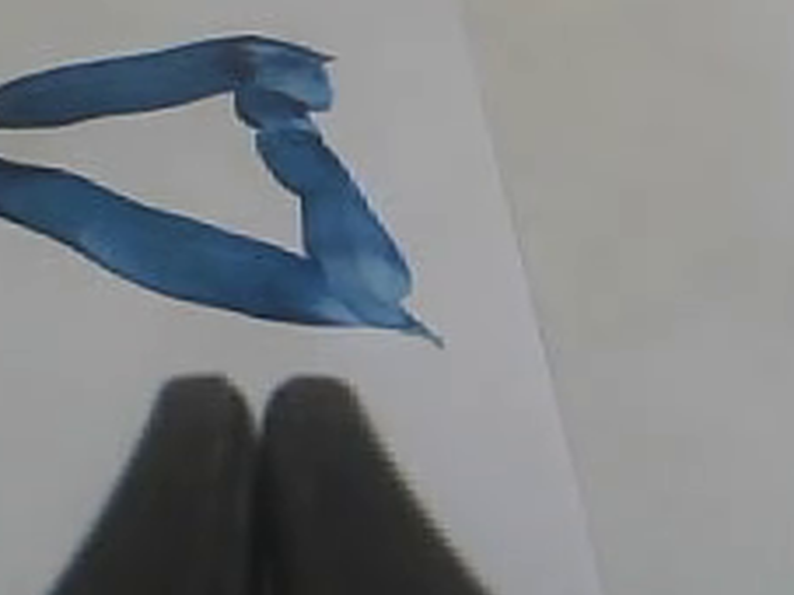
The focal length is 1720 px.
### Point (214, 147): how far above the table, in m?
approx. 0.000 m

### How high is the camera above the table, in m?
approx. 0.253 m

